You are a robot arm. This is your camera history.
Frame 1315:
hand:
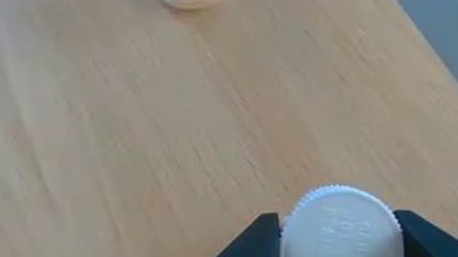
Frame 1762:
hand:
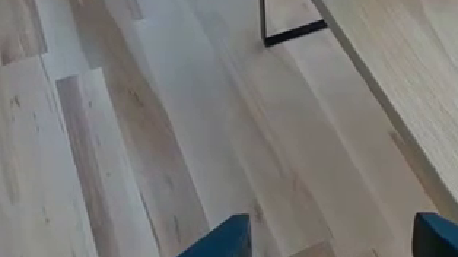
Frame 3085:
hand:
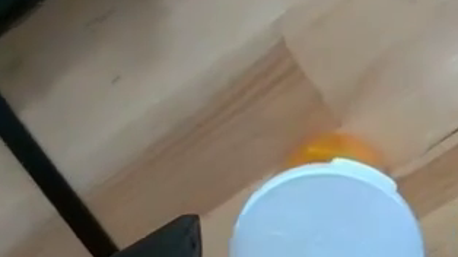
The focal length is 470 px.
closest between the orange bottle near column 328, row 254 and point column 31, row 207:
the orange bottle near column 328, row 254
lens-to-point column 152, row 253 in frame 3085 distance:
8 cm
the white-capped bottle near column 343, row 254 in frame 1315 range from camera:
9 cm
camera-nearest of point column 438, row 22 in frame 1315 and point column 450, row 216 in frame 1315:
point column 450, row 216 in frame 1315
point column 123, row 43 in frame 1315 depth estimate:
17 cm
